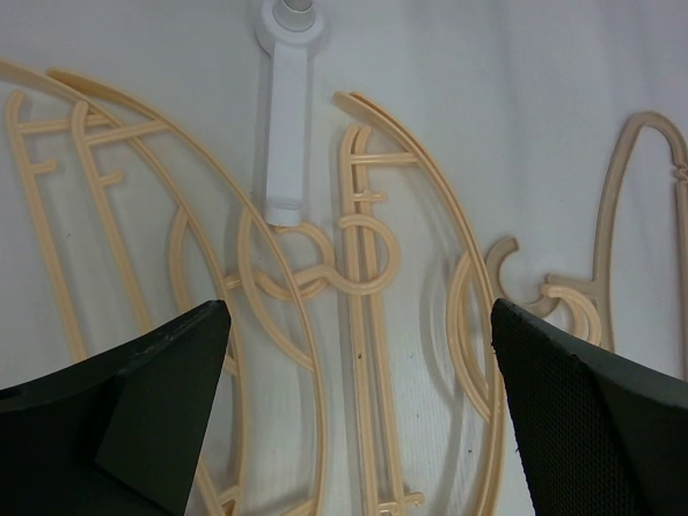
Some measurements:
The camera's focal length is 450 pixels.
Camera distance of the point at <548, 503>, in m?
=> About 0.104 metres.
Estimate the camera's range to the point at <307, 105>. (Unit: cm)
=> That's 39.3 centimetres.
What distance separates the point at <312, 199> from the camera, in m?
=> 0.377 metres or so.
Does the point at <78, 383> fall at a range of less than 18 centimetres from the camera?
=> yep
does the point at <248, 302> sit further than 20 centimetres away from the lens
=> yep
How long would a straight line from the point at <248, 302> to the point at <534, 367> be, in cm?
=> Somewhere around 26.5 centimetres.
